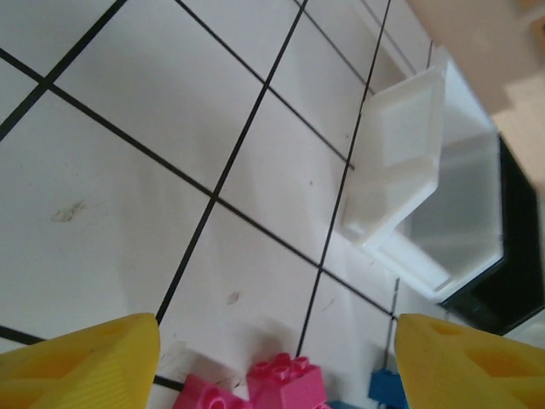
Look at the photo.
If the picture stays fixed, which way must the frame move to put the black tray located at (x=502, y=290) in the centre, right or left? -> Right
Should a planner that only sees the right half of the picture be able to grasp the black tray located at (x=502, y=290)? -> Yes
Pushed sideways the short way to the frame's border, which border does the white tray located at (x=426, y=170) hit, right or left? -> Right
